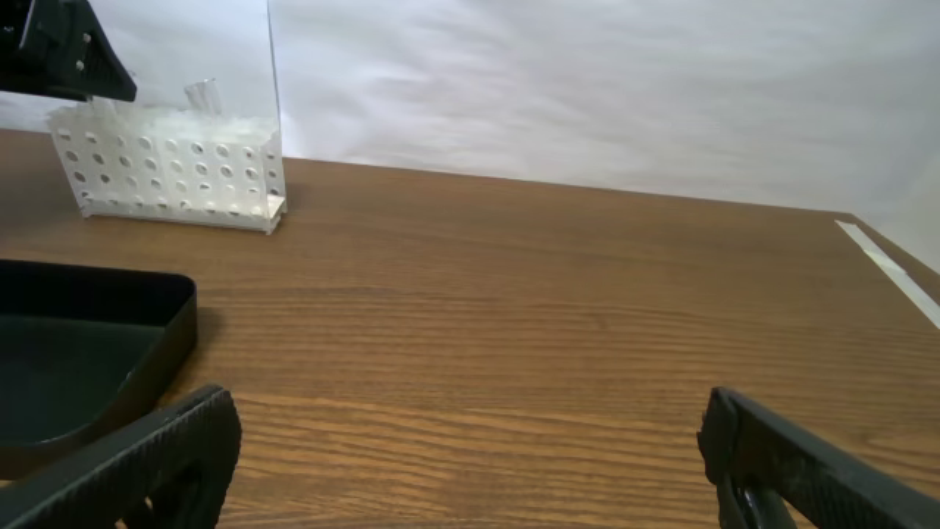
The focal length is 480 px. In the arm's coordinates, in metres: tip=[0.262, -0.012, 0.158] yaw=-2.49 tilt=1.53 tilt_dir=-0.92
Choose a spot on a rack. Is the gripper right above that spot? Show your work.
Rack: at (169, 169)
Spot straight below the gripper: below the picture
Offset right in the picture ~ -0.265 m
Offset up in the picture ~ 0.334 m
Picture right, in the arm's axes = (cos(yaw), sin(yaw)) = (cos(-2.49), sin(-2.49)) = (-0.795, -0.606)
Picture up, in the arm's axes = (-sin(yaw), cos(yaw)) = (0.606, -0.795)
Move = offset right * picture right + offset up * picture up = -0.265 * (-0.795, -0.606) + 0.334 * (0.606, -0.795) = (0.413, -0.105) m
New position = tip + move = (0.262, -0.012) + (0.413, -0.105) = (0.675, -0.117) m
Distance to move = sqrt(0.413**2 + (-0.105)**2) = 0.426 m
Lined up (within 0.02 m)? 0.426 >= 0.02, so no
